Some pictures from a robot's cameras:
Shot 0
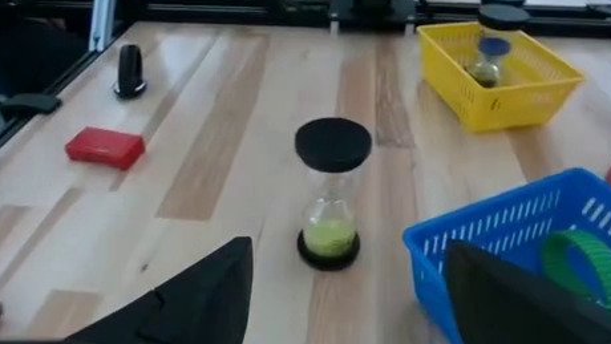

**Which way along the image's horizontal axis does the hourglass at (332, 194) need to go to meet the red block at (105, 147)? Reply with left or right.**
left

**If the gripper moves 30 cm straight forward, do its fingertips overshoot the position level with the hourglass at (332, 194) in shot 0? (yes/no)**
yes

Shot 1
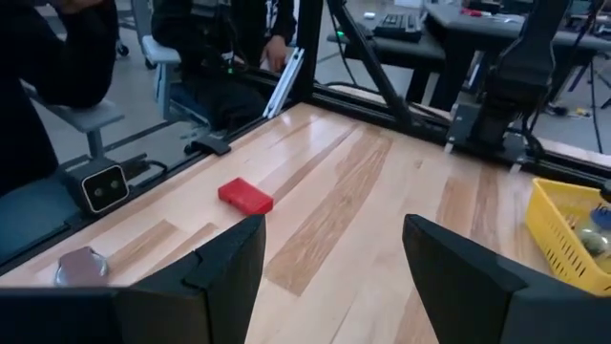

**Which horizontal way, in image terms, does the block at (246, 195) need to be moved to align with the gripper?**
right

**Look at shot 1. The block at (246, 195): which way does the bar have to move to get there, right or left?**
right

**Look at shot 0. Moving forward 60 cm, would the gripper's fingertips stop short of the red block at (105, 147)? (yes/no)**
no

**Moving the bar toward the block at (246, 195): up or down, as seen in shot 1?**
up

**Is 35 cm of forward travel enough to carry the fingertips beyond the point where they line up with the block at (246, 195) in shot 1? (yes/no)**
yes

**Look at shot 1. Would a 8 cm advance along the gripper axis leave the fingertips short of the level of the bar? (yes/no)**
yes

